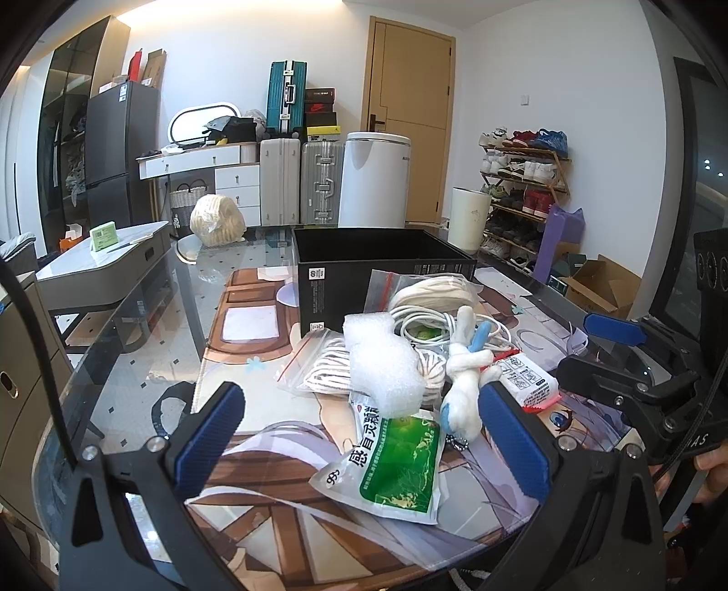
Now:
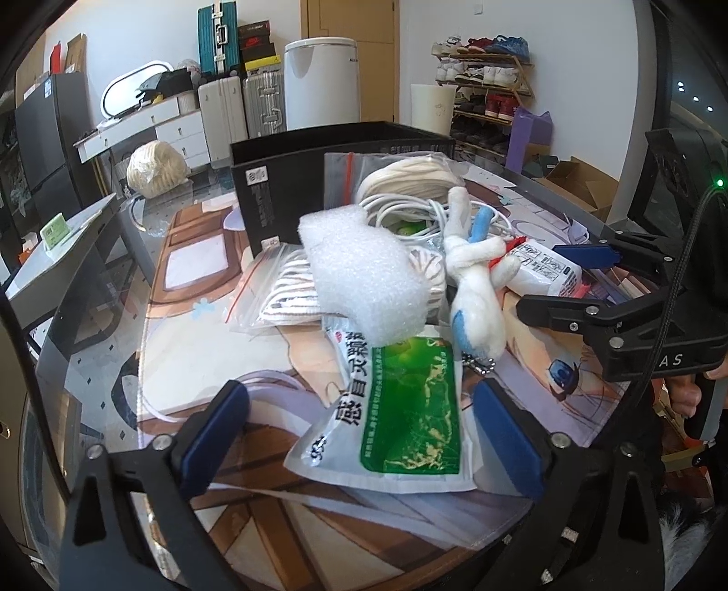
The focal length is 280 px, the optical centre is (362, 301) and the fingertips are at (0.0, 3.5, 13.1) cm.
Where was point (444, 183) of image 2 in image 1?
[460, 300]
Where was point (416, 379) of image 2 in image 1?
[409, 446]
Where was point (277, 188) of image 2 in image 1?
[330, 286]
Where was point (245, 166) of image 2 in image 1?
[309, 264]
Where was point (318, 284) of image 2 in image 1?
[353, 371]
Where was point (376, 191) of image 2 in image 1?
[405, 303]
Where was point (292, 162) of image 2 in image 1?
[345, 268]
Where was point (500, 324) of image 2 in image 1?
[477, 416]
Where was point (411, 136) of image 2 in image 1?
[441, 255]
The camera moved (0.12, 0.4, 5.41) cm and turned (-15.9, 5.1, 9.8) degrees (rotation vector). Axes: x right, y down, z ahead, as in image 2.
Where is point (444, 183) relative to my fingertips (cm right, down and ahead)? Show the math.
In image 1: (460, 300)
Lens distortion: too large to triangulate
Depth by eye: about 17.4 cm
Right of the camera: about 5.7 cm
Down from the camera: about -8.1 cm
From the fingertips = (right, down, depth) - fingertips = (5.7, -8.1, 17.4) - (0.0, 3.5, 13.1) = (5.7, -11.6, 4.3) cm
Would closing now pinch that exact spot? no
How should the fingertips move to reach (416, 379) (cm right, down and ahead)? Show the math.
In image 1: (409, 446)
Lens distortion: too large to triangulate
Depth by eye: about 11.2 cm
Right of the camera: about 2.3 cm
Down from the camera: about 3.3 cm
From the fingertips = (right, down, depth) - fingertips = (2.3, 3.3, 11.2) - (0.0, 3.5, 13.1) = (2.3, -0.2, -1.9) cm
Would closing now pinch that exact spot? maybe
